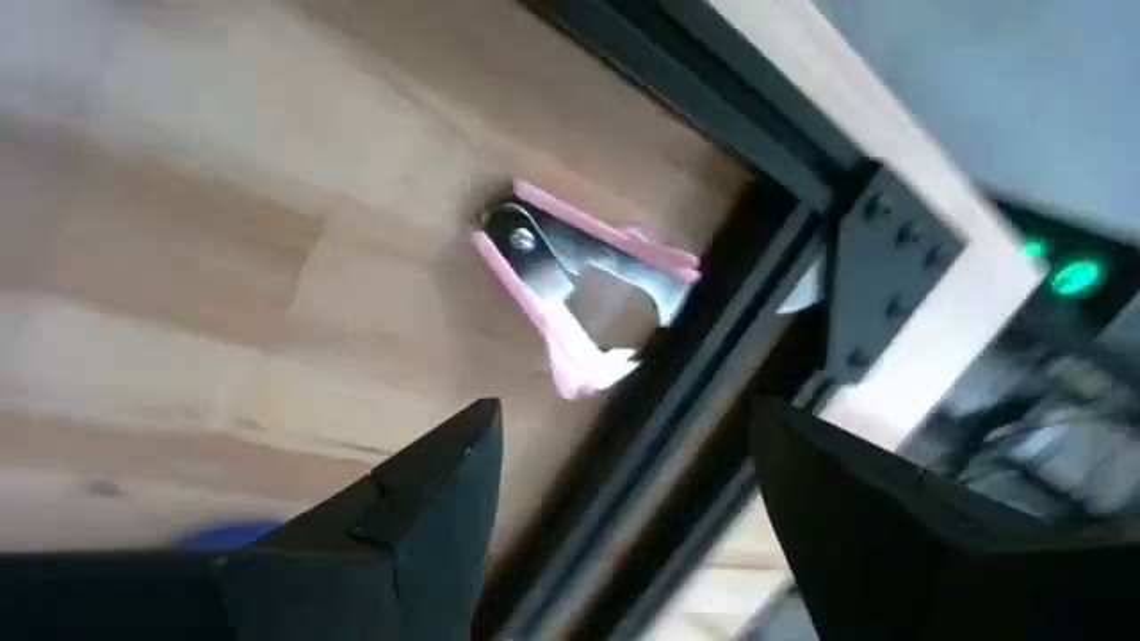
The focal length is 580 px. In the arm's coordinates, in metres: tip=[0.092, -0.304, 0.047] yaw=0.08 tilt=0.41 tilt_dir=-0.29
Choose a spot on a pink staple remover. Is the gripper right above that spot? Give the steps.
Pink staple remover: pixel (558, 237)
Spot straight below the gripper: (560, 318)
Error right in the image ≈ 0.002 m
Error up in the image ≈ 0.019 m
Image right, in the arm's axes = (cos(yaw), sin(yaw)) = (cos(0.08), sin(0.08)) = (0.997, 0.080)
Image up, in the arm's axes = (-sin(yaw), cos(yaw)) = (-0.080, 0.997)
Move = error right × image right + error up × image up = 0.002 × (0.997, 0.080) + 0.019 × (-0.080, 0.997) = (0.000, 0.019) m
Goal = tip + move = (0.092, -0.304) + (0.000, 0.019) = (0.092, -0.285) m
Distance to move = √(0.000² + 0.019²) = 0.019 m
Lined up (within 0.02 m)? 0.019 < 0.02, so yes
